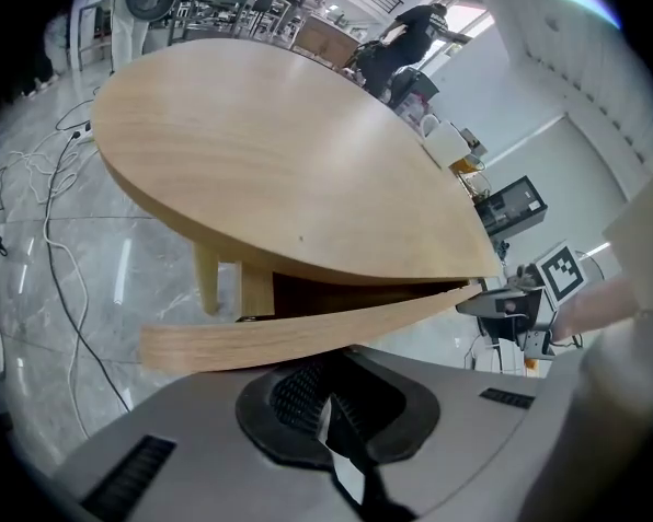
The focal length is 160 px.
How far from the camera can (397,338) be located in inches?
27.12

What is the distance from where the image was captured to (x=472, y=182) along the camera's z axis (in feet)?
6.16

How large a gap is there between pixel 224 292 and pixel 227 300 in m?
0.02

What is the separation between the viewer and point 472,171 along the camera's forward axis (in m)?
1.39

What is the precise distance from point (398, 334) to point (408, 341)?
0.09 meters

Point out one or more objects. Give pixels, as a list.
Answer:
- desk (276, 166)

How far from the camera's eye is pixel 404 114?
1896 millimetres

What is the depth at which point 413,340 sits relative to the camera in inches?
29.20

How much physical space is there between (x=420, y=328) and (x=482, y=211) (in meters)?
1.52

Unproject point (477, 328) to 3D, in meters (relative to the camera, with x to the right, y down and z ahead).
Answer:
(1.547, 0.716, 1.262)

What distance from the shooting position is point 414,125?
6.610 feet

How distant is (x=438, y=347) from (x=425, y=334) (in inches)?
7.10

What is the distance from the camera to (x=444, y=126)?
0.27 meters

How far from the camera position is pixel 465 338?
1.06 m

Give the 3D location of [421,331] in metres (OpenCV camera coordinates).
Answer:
(0.525, 0.395, 0.800)
